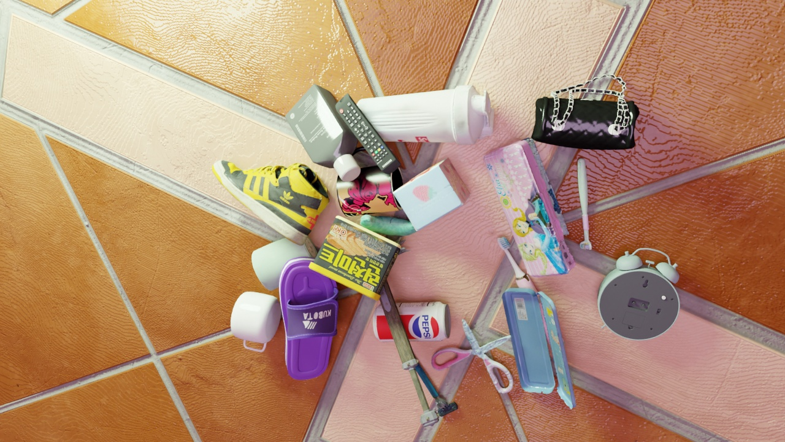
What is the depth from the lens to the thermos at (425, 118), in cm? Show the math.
Edge pixels: (372, 126), (492, 110)
Actual size parallel to the image plane ≈ 19.9 cm
Size in the image = √((492 - 372)² + (126 - 110)²) = 121 px
Focal length ≈ 560 px
Depth = focal length × actual size / size in the image = 560 × 19.9 / 121 = 92.1 cm
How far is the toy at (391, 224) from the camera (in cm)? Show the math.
Edge pixels: (359, 222), (414, 228)
Actual size parallel to the image plane ≈ 9.7 cm
Size in the image = √((414 - 359)² + (228 - 222)²) = 55 px
Depth = focal length × actual size / size in the image = 560 × 9.7 / 55 = 98.8 cm
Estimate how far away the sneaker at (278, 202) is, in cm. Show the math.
Edge pixels: (215, 161), (312, 229)
Actual size parallel to the image plane ≈ 21.3 cm
Size in the image = √((312 - 215)² + (229 - 161)²) = 118 px
Depth = focal length × actual size / size in the image = 560 × 21.3 / 118 = 101.1 cm
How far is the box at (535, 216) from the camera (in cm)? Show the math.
Edge pixels: (507, 145), (557, 274)
Actual size parallel to the image plane ≈ 23.1 cm
Size in the image = √((557 - 507)² + (274 - 145)²) = 138 px
Depth = focal length × actual size / size in the image = 560 × 23.1 / 138 = 93.7 cm
